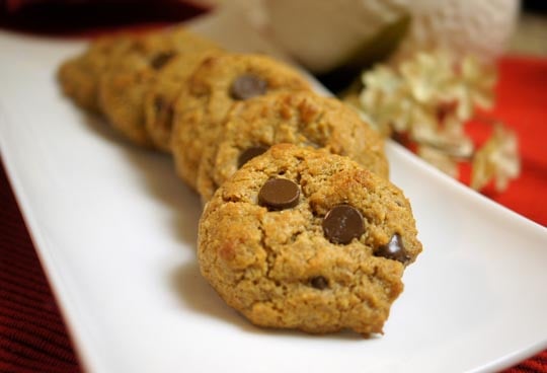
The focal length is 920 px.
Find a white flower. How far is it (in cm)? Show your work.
Position in the image: (496, 160)
Opposite edges: (479, 189), (510, 130)
Size in pixels = sqrt((510 - 479)^2 + (189 - 130)^2) = 67 px
Actual size: about 2.7 cm
Depth = focal length * actual size / size in pixels = 920 * 2.7 / 67 = 37.1 cm
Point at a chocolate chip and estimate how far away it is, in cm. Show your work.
Position in the image: (342, 224)
Opposite edges: (323, 231), (362, 217)
Size in pixels = sqrt((362 - 323)^2 + (231 - 217)^2) = 41 px
Actual size: about 1.2 cm
Depth = focal length * actual size / size in pixels = 920 * 1.2 / 41 = 26.9 cm
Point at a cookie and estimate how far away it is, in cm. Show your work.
Position in the image: (307, 241)
Opposite edges: (200, 223), (412, 259)
Size in pixels = sqrt((412 - 200)^2 + (259 - 223)^2) = 215 px
Actual size: about 6.3 cm
Depth = focal length * actual size / size in pixels = 920 * 6.3 / 215 = 27.0 cm
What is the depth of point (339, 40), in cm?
43.7
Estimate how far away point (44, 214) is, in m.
0.31
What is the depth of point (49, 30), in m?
0.52
